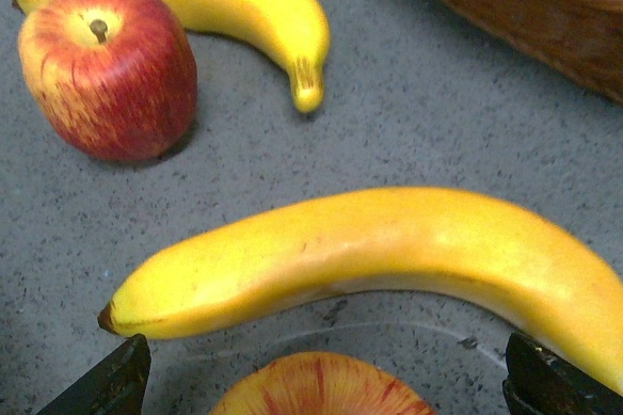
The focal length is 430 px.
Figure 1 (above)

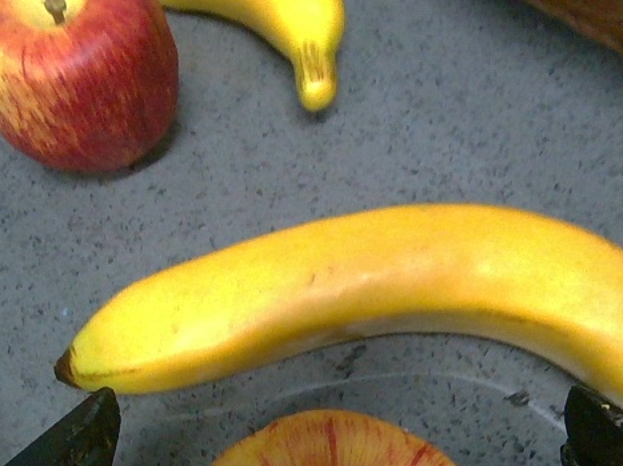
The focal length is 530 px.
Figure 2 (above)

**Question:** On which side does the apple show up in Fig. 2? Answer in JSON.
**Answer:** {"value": "left"}

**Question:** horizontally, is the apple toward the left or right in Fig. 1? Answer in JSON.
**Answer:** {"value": "left"}

